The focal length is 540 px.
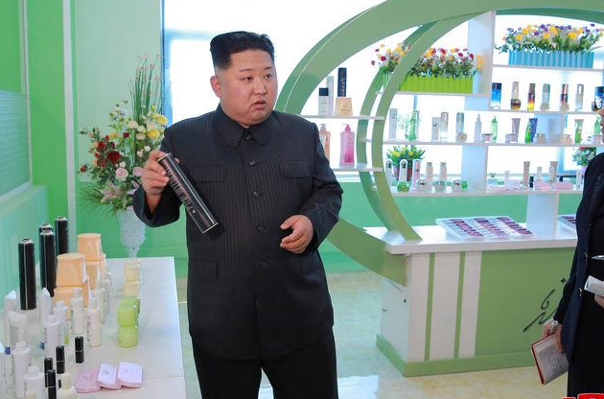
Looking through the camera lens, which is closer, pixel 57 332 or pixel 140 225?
pixel 57 332

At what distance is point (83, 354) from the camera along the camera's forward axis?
1.69 meters

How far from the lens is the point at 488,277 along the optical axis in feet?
11.3

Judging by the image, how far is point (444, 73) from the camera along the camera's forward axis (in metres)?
3.54

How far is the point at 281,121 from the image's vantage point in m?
1.93

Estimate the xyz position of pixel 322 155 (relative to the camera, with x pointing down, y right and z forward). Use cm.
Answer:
(-16, 8, 198)

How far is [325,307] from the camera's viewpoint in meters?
1.90

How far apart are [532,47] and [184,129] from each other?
2818 mm

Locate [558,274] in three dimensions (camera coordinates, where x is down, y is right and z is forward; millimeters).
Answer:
(494, 1687, 3586)

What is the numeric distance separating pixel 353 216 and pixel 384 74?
2.33 m

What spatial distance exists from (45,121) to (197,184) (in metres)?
2.54

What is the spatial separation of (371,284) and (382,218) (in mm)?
1908

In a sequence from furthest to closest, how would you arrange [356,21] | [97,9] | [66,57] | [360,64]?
[360,64] > [97,9] > [66,57] > [356,21]

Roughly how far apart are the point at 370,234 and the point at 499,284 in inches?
35.0

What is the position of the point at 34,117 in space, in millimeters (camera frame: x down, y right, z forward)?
(-577, -1884, 3791)

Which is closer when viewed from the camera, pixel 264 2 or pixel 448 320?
pixel 448 320

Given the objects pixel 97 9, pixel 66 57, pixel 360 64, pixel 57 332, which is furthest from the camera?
pixel 360 64

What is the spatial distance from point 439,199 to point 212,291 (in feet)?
14.6

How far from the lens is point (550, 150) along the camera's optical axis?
243 inches

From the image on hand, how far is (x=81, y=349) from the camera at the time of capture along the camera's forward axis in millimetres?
1675

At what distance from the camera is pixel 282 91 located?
335 centimetres

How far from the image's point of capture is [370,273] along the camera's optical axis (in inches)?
221

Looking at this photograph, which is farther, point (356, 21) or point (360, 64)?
point (360, 64)
